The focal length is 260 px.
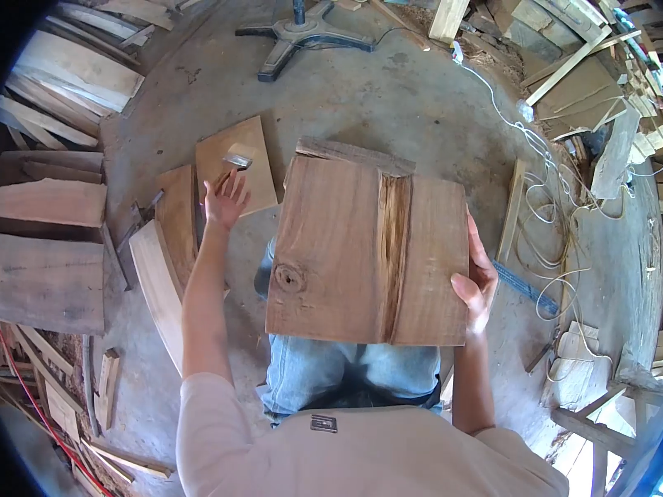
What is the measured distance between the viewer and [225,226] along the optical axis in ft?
1.503

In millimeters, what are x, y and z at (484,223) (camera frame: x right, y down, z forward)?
(509, -89, 739)

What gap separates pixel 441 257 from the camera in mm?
239

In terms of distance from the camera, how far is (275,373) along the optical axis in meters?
0.359

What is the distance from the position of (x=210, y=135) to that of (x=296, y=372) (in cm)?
77.1

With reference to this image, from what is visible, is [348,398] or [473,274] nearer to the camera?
[473,274]

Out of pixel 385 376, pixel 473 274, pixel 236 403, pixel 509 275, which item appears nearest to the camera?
pixel 236 403

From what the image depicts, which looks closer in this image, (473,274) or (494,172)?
(473,274)

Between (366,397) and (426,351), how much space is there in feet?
0.479

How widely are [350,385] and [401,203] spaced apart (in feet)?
1.060

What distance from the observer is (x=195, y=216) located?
26.40 inches

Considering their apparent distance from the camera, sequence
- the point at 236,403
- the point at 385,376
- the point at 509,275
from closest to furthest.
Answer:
the point at 236,403 < the point at 385,376 < the point at 509,275

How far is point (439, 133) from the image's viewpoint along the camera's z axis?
2.464 feet

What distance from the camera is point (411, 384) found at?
0.334m

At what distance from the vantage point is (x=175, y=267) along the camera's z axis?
2.083ft

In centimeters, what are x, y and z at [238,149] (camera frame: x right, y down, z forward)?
(-22.2, -23.3, 54.0)

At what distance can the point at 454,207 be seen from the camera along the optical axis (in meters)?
0.250

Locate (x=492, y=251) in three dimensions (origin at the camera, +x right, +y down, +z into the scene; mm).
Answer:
(530, 5, 726)

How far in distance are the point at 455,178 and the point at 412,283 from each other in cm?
65.1

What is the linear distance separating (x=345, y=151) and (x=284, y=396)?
22.78 inches

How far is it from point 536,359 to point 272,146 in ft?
3.946

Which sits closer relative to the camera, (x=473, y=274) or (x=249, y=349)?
(x=473, y=274)

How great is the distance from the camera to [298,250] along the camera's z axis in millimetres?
234
